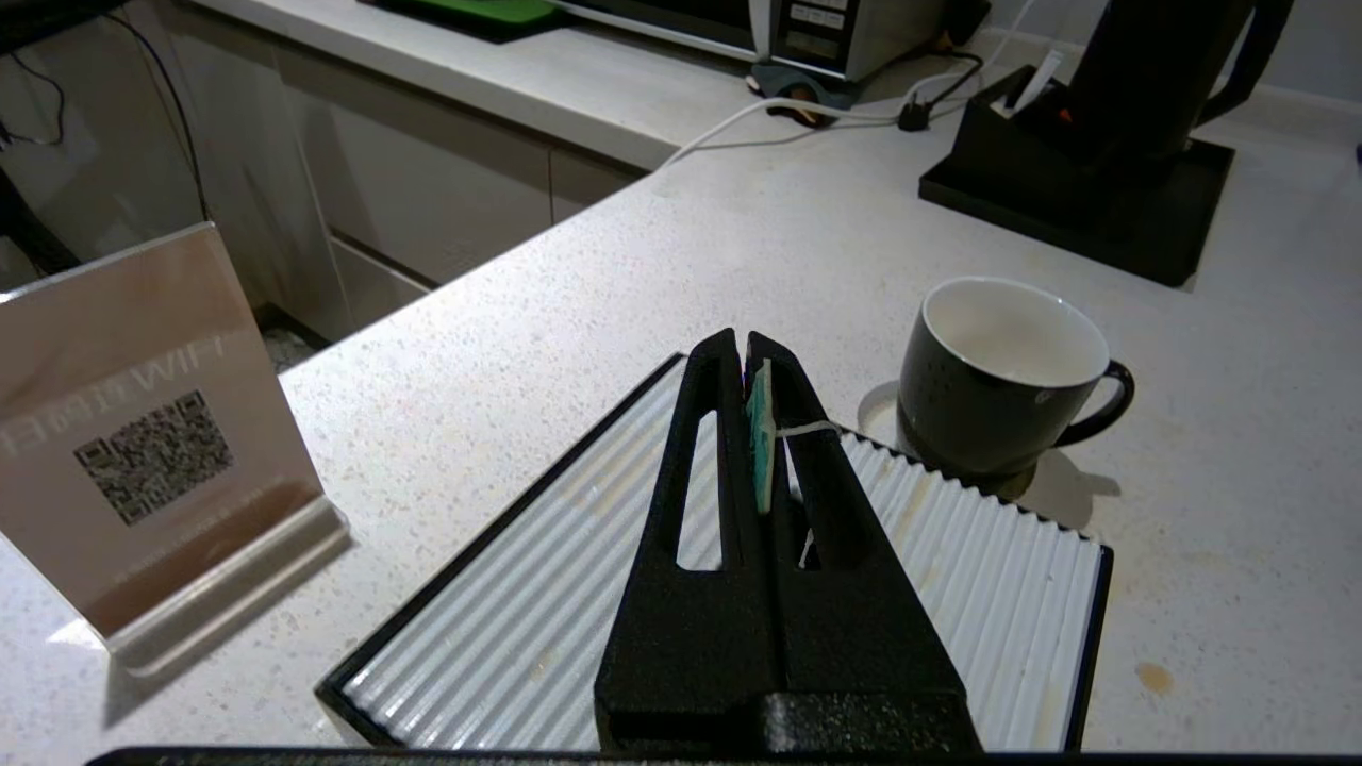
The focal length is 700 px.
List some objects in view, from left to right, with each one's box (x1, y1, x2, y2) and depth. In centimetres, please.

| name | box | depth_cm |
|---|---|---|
| QR code sign | [74, 392, 233, 527] | 26.1 |
| white ridged tray | [317, 356, 1111, 751] | 14.4 |
| black mug | [897, 278, 1134, 487] | 31.3 |
| black electric kettle | [1067, 0, 1293, 162] | 67.0 |

